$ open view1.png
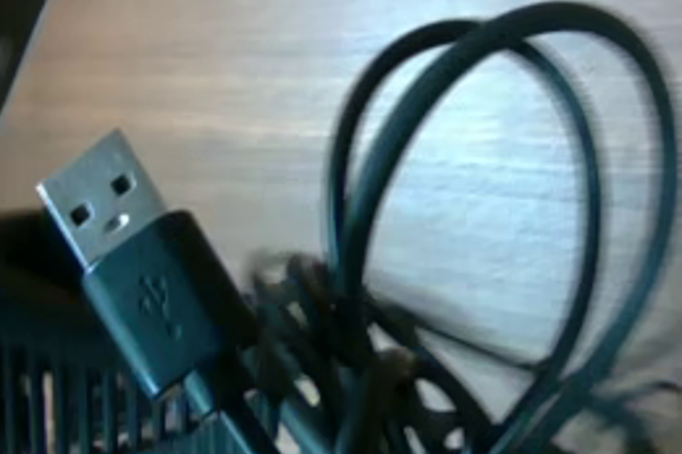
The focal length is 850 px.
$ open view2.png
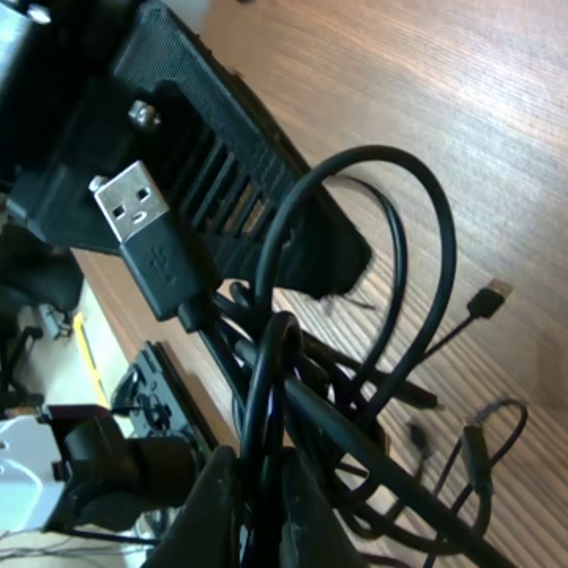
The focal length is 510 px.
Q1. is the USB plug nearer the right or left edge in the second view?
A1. Left

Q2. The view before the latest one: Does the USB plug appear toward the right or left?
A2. Left

